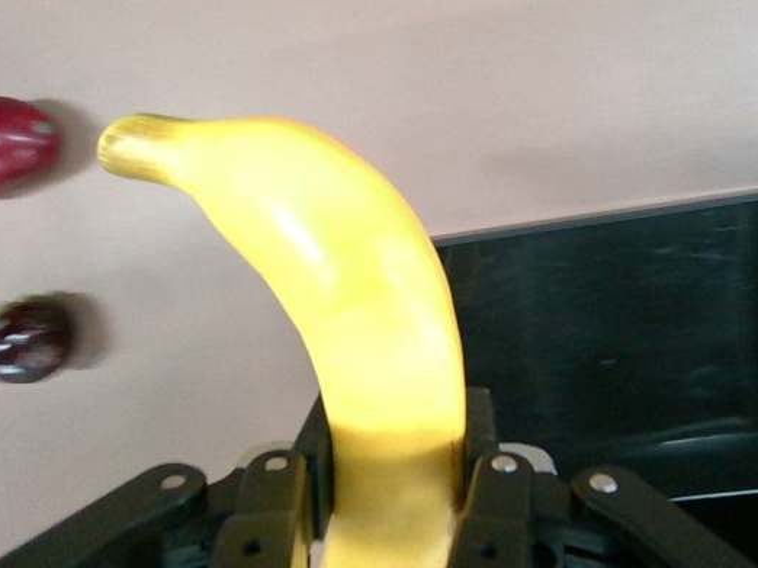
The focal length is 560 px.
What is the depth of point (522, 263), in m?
0.401
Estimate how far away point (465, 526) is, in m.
0.091
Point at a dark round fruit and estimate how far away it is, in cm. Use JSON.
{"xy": [29, 331], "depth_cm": 39.3}
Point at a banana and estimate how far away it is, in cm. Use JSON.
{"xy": [333, 237], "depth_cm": 12.3}
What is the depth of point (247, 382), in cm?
43.1
